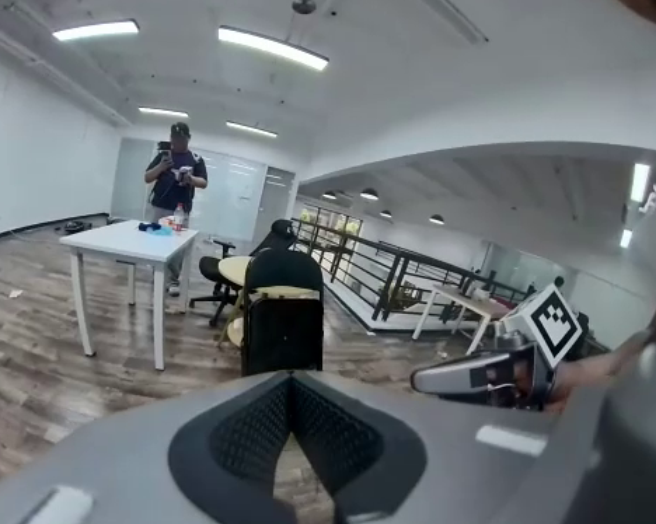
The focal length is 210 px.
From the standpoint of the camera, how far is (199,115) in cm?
428.1

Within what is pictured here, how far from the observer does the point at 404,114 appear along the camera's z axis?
256.6cm

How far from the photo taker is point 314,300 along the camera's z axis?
3.522 feet

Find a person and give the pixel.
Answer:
(177, 184)

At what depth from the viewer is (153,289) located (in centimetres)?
173.1

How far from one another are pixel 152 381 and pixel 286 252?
1092 millimetres

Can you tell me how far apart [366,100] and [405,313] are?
3.72 meters

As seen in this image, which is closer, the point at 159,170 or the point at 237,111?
the point at 159,170

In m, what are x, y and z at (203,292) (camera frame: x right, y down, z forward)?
(-1.398, 0.341, 2.108)

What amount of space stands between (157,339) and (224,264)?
1.939 ft

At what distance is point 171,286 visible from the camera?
181.7 centimetres

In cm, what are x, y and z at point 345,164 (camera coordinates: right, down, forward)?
(37.5, -187.9, 392.8)

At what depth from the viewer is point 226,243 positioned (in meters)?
1.95

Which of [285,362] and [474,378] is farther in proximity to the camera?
[285,362]

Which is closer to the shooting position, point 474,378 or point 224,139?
point 474,378

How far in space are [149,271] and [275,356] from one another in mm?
2284

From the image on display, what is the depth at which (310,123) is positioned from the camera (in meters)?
5.29

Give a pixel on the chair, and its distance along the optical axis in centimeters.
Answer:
(281, 324), 97.0 centimeters

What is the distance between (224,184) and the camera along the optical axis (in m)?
5.24
